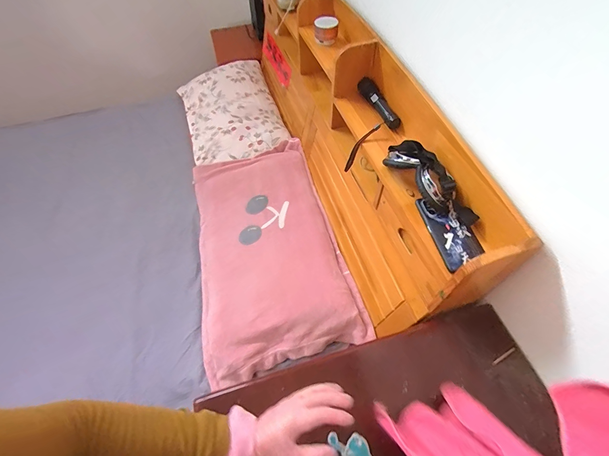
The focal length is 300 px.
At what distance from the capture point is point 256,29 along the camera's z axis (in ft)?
6.165

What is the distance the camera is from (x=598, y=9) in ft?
4.081

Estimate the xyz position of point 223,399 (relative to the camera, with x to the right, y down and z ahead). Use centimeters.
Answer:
(-14.6, 30.9, 54.6)

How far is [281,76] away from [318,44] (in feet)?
1.488

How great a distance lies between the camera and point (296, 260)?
919 mm

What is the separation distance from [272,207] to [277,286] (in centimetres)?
29.5

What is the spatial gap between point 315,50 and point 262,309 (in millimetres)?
802

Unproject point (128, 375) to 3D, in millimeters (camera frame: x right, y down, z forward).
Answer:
(-502, 423, 868)

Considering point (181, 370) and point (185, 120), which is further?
point (185, 120)

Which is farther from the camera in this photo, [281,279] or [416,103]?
[281,279]

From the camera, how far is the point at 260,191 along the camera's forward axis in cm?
112.4

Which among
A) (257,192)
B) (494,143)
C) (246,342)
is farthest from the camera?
(494,143)

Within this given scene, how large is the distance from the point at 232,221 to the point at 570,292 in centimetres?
120.2

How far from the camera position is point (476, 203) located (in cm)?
56.1

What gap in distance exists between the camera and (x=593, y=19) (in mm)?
1251

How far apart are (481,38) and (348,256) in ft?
5.016

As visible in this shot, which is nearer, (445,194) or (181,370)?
(445,194)

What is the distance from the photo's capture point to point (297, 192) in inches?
42.44

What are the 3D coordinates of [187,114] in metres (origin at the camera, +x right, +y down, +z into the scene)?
(-0.556, -0.541, 1.444)

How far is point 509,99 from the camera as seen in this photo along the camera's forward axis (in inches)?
60.65

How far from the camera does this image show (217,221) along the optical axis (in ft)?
3.587

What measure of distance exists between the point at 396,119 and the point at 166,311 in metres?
0.881

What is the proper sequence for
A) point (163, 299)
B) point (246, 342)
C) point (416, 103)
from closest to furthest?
point (416, 103) < point (246, 342) < point (163, 299)
